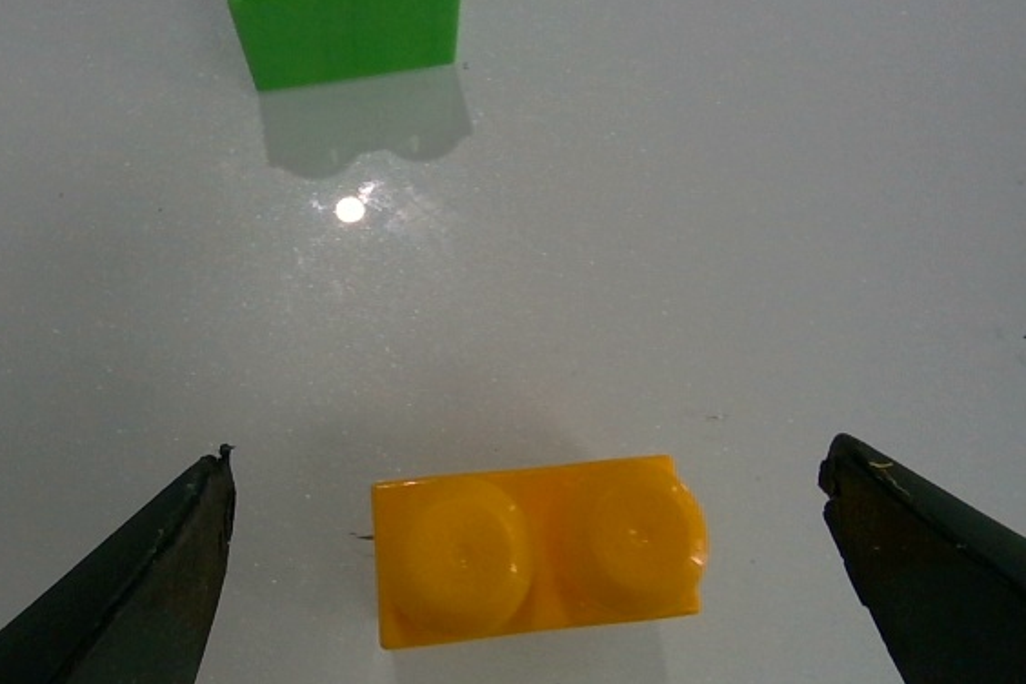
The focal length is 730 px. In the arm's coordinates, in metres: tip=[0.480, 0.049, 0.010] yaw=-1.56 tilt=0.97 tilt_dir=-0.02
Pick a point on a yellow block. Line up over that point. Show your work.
Yellow block: pixel (539, 550)
Where the gripper would land: (482, 484)
Gap right in the picture ≈ 0.012 m
Gap up in the picture ≈ -0.010 m
Picture right, in the arm's axes = (cos(yaw), sin(yaw)) = (cos(-1.56), sin(-1.56)) = (0.011, -1.000)
Picture up, in the arm's axes = (-sin(yaw), cos(yaw)) = (1.000, 0.011)
Move = gap right · picture right + gap up · picture up = 0.012 · (0.011, -1.000) + (-0.010) · (1.000, 0.011) = (-0.010, -0.012) m
Target = tip + move = (0.480, 0.049) + (-0.010, -0.012) = (0.470, 0.037) m
Length of the move = √((-0.010)² + (-0.012)²) = 0.016 m
Already lined up (within 0.02 m)? 0.016 < 0.02, so yes
